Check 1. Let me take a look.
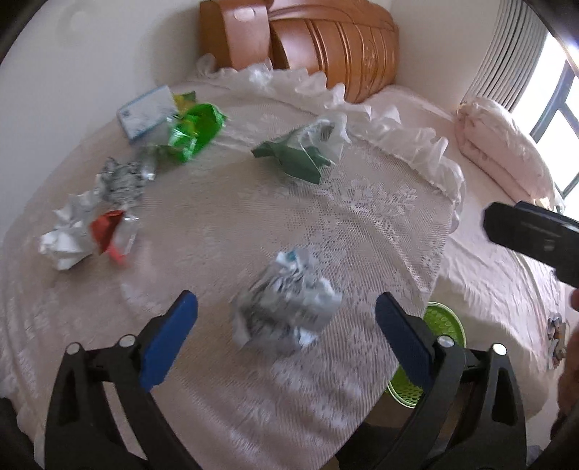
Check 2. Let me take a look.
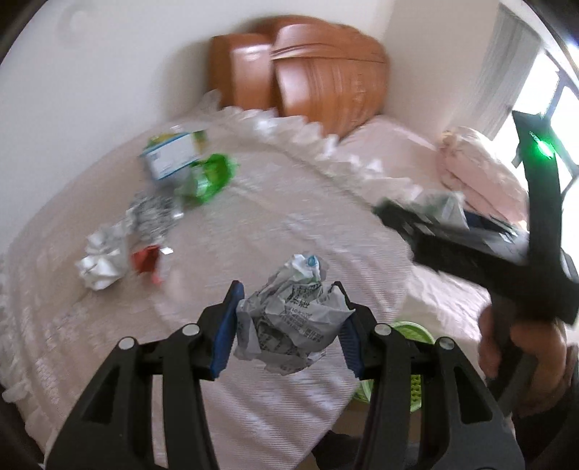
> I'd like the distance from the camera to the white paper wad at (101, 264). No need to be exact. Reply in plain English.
It's about 17 centimeters away.
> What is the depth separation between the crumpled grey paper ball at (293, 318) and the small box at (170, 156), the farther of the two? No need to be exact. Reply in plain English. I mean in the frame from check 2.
By about 15 centimeters.
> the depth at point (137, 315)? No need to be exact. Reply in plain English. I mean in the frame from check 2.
19 centimeters.
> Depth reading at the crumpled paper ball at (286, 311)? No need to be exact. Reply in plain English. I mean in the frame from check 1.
About 10 centimeters.
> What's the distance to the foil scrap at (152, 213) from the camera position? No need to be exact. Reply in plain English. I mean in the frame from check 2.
26 centimeters, roughly.
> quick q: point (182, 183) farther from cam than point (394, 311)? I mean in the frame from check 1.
yes
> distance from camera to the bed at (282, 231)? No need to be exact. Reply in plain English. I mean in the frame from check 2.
It's about 27 centimeters away.
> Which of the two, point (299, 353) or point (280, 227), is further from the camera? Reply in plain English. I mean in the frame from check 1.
Point (280, 227) is further away.
